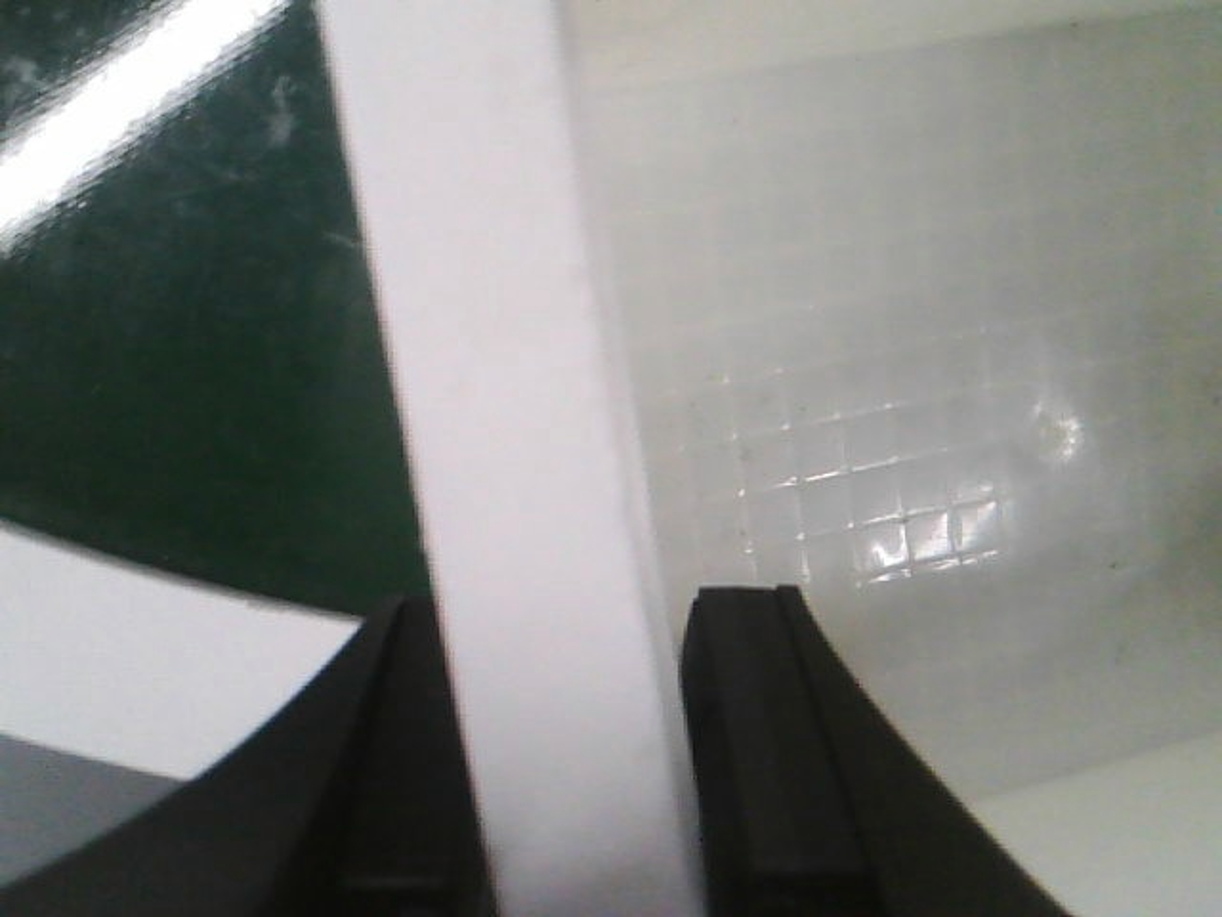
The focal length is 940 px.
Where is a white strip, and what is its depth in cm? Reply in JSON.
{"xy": [451, 86], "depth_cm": 9.1}
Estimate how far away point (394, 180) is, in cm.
9.0
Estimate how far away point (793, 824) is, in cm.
7.5
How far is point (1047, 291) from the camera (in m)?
0.313
